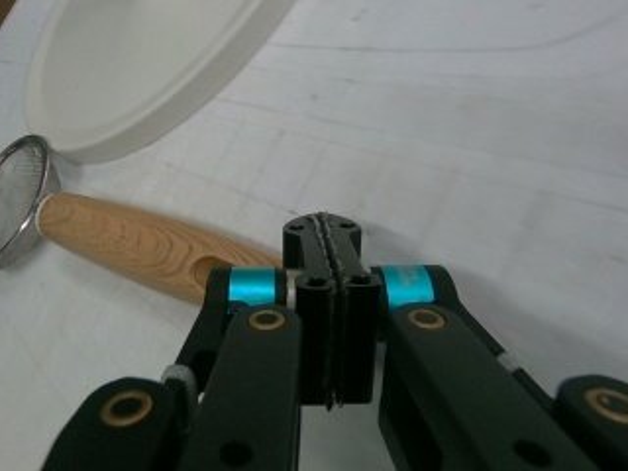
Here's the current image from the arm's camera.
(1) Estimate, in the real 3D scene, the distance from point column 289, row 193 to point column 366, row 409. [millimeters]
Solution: The real-world distance between point column 289, row 193 and point column 366, row 409 is approximately 63 millimeters.
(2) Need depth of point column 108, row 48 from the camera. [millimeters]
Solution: The range from the camera to point column 108, row 48 is 204 millimeters.
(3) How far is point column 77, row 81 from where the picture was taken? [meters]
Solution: Point column 77, row 81 appears at a camera distance of 0.210 meters.
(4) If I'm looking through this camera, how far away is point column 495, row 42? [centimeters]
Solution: The distance between the lens and point column 495, row 42 is 11.3 centimeters.
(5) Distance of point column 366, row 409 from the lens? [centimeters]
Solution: The estimated depth of point column 366, row 409 from the camera is 9.6 centimeters.
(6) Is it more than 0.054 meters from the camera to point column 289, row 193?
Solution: Yep.
